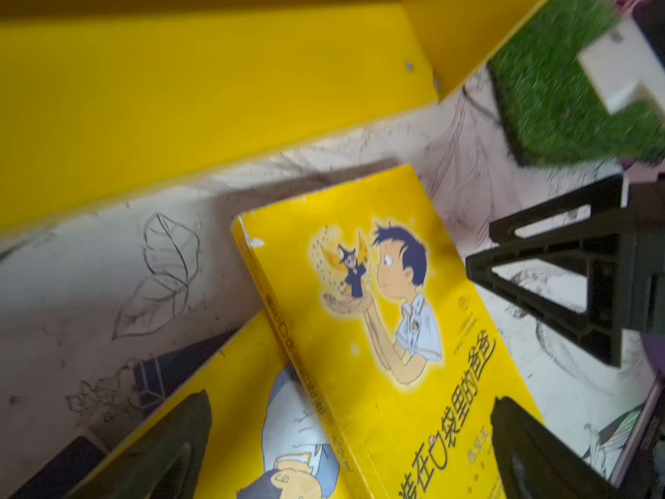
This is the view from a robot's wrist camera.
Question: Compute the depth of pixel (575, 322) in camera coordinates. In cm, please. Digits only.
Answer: 14

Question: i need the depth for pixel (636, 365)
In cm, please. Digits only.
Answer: 31

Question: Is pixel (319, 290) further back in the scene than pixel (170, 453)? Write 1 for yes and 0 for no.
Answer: 1

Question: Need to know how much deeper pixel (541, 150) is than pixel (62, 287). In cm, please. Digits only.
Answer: 16

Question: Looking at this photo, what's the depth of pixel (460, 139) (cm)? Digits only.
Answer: 29

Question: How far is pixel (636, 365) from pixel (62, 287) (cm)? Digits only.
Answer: 50

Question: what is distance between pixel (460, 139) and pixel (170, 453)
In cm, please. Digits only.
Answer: 31

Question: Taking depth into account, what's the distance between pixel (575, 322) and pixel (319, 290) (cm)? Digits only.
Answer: 13

